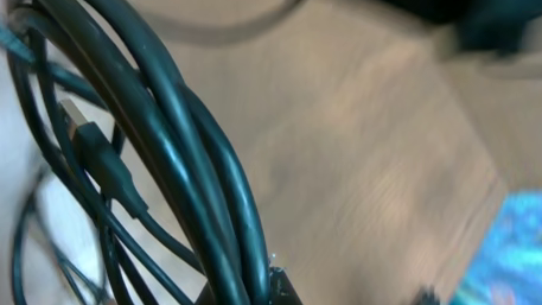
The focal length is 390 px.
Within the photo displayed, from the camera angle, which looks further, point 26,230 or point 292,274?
point 292,274

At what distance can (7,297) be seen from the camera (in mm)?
346

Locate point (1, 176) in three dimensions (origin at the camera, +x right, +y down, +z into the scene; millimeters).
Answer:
(-263, 23, 365)

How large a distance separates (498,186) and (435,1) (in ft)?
2.784

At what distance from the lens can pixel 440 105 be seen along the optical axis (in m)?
0.826

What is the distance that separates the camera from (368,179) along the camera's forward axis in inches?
25.54

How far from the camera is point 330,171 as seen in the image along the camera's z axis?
0.605 metres

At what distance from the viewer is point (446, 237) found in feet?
2.391

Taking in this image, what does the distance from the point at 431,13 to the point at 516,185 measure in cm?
89.2

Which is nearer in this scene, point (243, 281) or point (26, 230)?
point (243, 281)

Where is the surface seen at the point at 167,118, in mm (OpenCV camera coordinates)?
(-19, -6, 72)

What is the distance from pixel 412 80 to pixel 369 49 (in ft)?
0.406

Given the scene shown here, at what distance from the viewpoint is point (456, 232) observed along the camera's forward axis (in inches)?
29.54

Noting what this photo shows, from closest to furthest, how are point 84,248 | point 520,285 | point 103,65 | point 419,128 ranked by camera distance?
point 103,65 → point 84,248 → point 419,128 → point 520,285

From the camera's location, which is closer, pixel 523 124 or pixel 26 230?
pixel 26 230

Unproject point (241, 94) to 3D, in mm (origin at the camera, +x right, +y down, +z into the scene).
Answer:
(-43, -83, 547)

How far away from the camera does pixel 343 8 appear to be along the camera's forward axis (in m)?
0.722

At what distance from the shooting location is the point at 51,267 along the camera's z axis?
37.1 centimetres

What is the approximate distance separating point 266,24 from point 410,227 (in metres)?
0.422

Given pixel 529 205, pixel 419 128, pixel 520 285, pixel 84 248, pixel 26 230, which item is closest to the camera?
pixel 26 230

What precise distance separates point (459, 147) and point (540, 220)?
298mm

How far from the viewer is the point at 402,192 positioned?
27.12 inches

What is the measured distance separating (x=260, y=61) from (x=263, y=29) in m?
0.058
